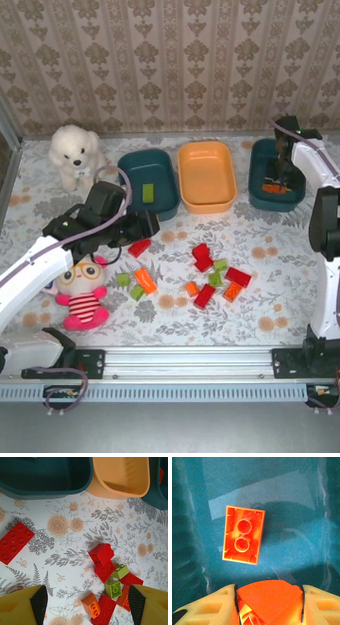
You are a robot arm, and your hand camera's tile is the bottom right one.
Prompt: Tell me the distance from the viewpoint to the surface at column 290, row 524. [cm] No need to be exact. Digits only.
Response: 13

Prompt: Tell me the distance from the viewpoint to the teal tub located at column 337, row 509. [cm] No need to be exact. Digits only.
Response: 12

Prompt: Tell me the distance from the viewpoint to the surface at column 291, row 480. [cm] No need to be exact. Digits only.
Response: 13

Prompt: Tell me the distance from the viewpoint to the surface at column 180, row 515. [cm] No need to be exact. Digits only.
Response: 13

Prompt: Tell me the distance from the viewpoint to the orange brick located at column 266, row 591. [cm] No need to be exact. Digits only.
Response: 8

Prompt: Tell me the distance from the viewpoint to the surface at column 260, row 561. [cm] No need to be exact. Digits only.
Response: 14

